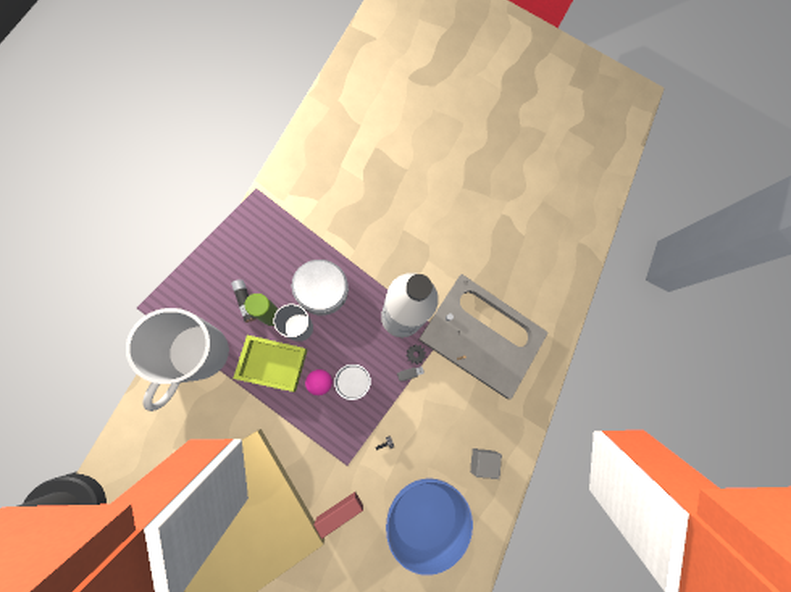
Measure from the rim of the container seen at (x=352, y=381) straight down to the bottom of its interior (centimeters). 3.2 centimeters
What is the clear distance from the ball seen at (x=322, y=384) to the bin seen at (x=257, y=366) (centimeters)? 1.3 centimeters
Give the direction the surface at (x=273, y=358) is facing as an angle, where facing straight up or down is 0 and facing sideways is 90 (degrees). 0 degrees
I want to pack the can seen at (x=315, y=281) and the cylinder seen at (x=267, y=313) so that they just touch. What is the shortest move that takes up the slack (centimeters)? 3.0 centimeters
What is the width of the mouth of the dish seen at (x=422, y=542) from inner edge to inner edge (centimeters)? 12.3 centimeters
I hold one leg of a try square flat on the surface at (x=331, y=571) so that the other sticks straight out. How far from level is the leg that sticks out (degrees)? 90 degrees
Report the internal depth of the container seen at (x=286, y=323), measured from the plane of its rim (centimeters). 6.6 centimeters
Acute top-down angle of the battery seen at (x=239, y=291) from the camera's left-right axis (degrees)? 69 degrees
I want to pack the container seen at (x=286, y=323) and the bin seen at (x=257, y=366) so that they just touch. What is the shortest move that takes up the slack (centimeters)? 0.8 centimeters
